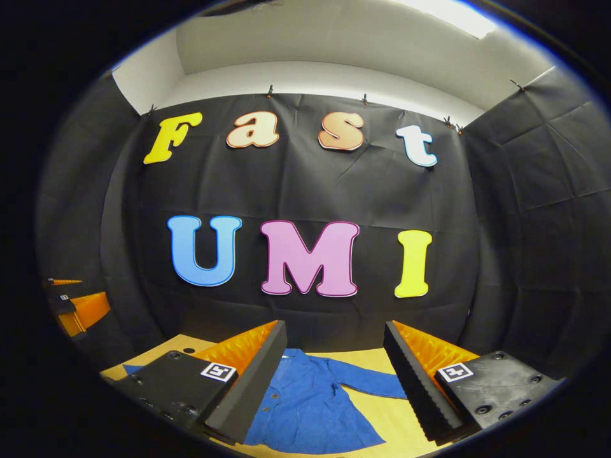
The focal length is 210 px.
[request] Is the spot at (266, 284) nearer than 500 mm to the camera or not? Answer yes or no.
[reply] No
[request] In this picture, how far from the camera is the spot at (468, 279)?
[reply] 723 mm
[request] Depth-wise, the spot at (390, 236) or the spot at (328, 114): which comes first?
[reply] The spot at (390, 236)
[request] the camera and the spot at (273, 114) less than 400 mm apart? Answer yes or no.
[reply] No
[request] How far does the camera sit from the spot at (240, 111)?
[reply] 895 mm
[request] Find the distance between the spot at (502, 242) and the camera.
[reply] 633 mm
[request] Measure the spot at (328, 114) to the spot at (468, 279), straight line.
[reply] 1207 mm
